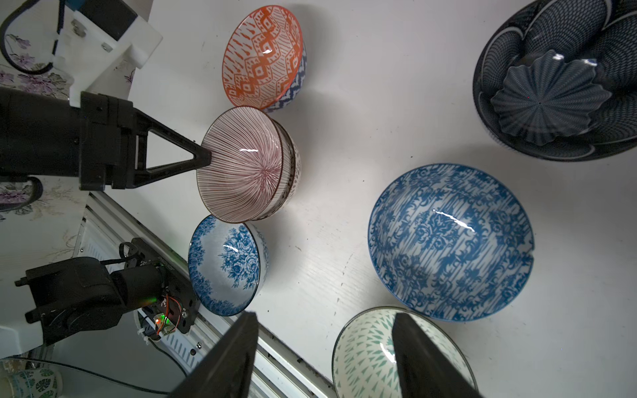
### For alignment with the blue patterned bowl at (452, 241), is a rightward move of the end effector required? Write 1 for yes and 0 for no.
1

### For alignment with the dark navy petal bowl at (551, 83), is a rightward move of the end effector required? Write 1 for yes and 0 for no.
1

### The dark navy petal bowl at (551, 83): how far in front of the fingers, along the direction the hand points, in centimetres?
14.8 centimetres.

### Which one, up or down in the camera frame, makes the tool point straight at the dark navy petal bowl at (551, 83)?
Up.

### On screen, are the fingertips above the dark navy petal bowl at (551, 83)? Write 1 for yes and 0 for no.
0.

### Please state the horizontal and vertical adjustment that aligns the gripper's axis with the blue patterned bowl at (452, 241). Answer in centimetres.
Right: 12.7 centimetres and down: 4.4 centimetres.

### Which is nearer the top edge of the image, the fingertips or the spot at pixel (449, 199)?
The spot at pixel (449, 199).

